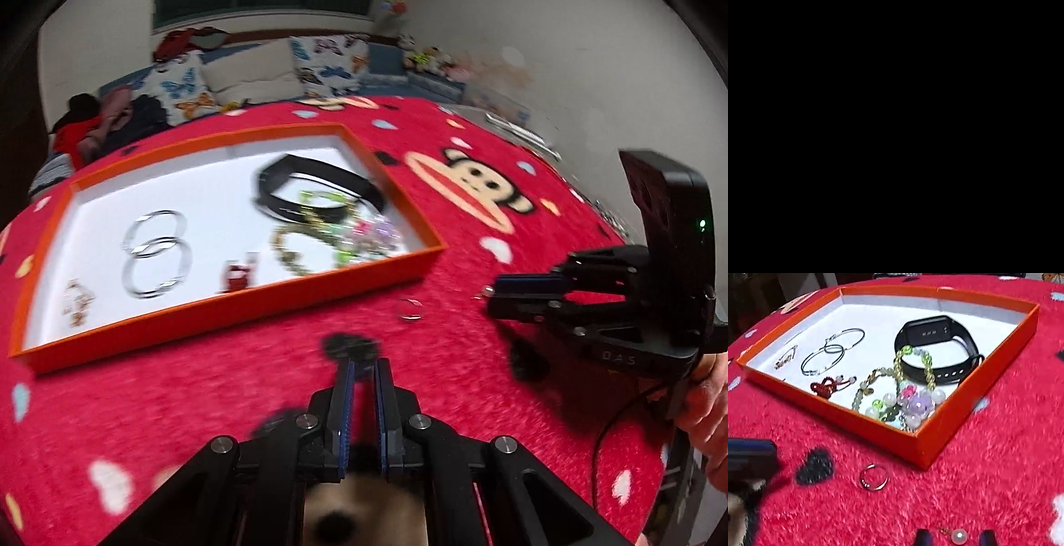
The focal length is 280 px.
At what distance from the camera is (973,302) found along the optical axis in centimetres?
27.0

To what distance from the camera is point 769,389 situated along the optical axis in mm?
276

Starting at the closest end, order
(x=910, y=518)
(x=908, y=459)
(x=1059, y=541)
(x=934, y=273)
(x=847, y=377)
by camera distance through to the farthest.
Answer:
1. (x=1059, y=541)
2. (x=910, y=518)
3. (x=908, y=459)
4. (x=847, y=377)
5. (x=934, y=273)

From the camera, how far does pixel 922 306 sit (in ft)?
1.046

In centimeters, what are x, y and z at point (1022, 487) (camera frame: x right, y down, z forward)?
(6.7, 4.1, 13.2)

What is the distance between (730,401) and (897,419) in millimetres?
248

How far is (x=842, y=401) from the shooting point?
223mm

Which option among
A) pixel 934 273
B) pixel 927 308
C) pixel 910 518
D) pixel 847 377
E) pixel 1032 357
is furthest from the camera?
pixel 934 273

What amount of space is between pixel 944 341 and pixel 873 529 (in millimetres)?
180

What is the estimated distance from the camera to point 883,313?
0.344 m

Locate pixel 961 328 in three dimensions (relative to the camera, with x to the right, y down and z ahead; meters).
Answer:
(0.054, -0.072, 0.230)

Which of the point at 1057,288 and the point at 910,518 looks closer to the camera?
the point at 910,518

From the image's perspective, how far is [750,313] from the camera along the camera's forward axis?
244.6 cm

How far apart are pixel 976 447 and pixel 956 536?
0.058 meters

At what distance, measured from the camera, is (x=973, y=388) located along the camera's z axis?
169mm

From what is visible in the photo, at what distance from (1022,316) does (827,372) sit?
7.67 inches

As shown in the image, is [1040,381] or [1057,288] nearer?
[1040,381]

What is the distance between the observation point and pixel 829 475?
0.174 meters

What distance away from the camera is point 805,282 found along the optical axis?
8.637 ft

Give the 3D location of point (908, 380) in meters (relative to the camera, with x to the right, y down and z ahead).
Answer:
(0.009, -0.022, 0.214)

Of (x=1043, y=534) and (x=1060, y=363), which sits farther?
(x=1060, y=363)

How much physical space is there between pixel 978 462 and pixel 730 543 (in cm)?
17.7

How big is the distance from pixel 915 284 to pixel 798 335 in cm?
20.1
